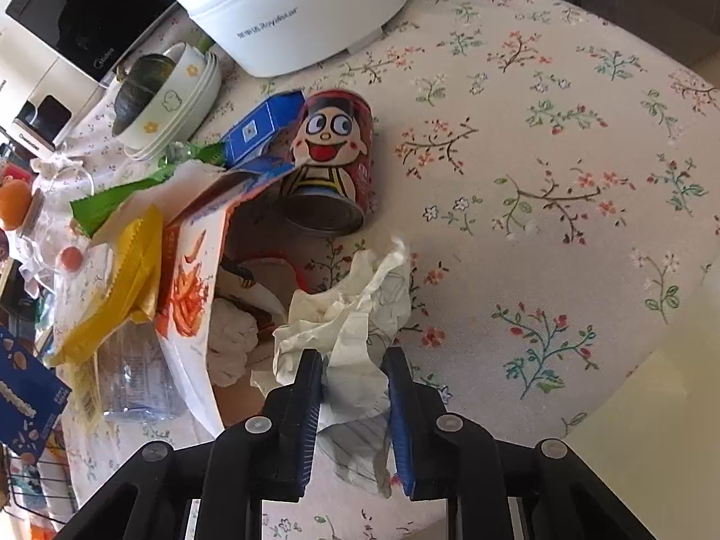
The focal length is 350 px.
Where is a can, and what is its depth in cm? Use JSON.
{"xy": [324, 196], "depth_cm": 17.3}
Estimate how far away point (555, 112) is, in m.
0.174
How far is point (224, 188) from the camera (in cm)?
18.8
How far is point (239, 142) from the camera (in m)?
0.280
